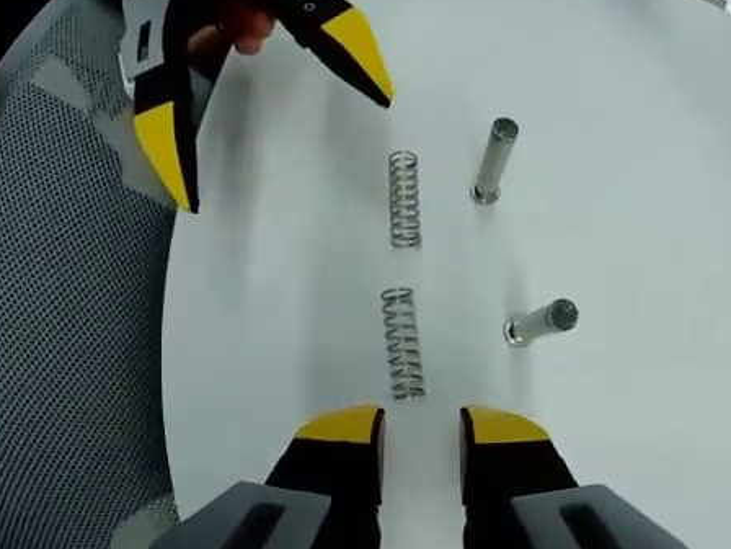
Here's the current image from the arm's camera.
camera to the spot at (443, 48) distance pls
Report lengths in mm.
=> 218
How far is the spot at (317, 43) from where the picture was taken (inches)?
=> 5.3
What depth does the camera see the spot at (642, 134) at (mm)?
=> 175
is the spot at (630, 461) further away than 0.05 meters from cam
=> yes
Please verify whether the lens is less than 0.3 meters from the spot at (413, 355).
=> yes
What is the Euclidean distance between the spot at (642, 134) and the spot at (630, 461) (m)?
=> 0.220
